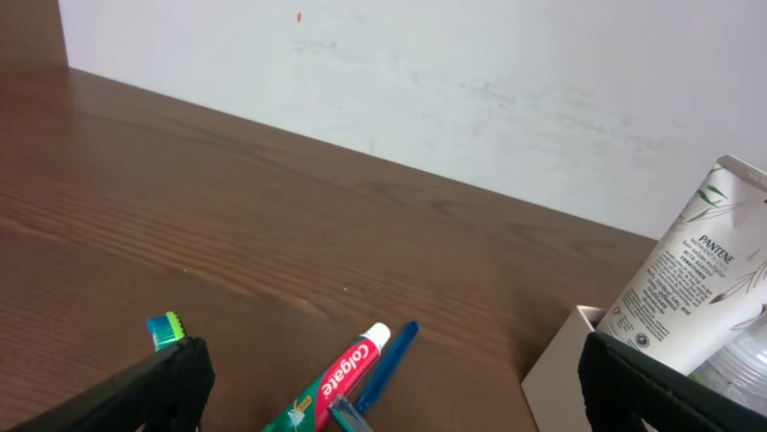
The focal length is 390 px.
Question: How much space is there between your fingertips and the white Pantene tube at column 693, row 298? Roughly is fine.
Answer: 8 inches

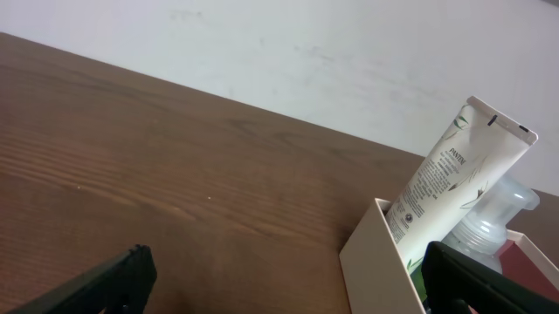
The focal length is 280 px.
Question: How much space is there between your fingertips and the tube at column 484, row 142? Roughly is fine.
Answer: 7 inches

